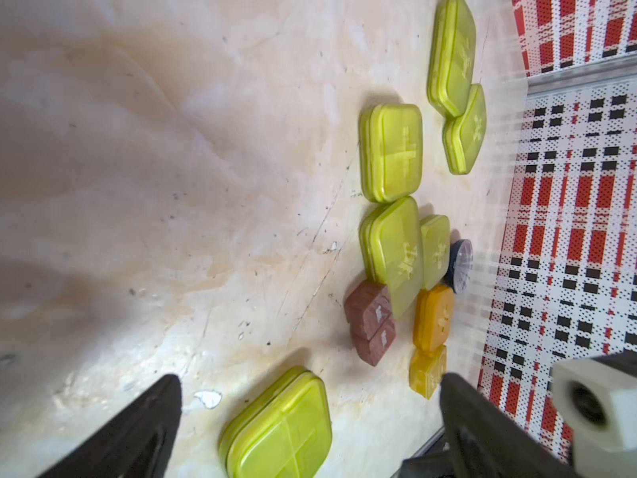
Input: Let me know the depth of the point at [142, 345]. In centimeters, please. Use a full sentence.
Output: Along the camera's viewing axis, the point at [142, 345] is 11.6 cm out.
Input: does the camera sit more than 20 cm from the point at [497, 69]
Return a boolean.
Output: True
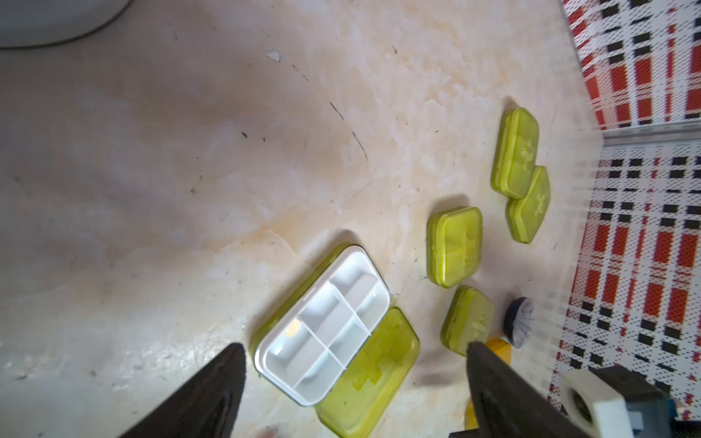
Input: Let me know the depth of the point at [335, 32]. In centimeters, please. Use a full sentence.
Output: Along the camera's viewing axis, the point at [335, 32] is 16.1 cm out.
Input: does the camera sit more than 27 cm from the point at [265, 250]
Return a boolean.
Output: False
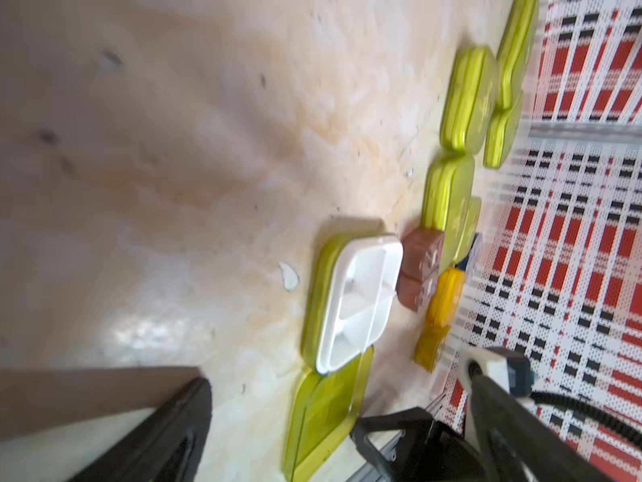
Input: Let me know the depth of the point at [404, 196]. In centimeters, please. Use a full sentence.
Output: Along the camera's viewing axis, the point at [404, 196] is 18.8 cm out.
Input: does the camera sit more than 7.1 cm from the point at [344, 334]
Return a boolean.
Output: True
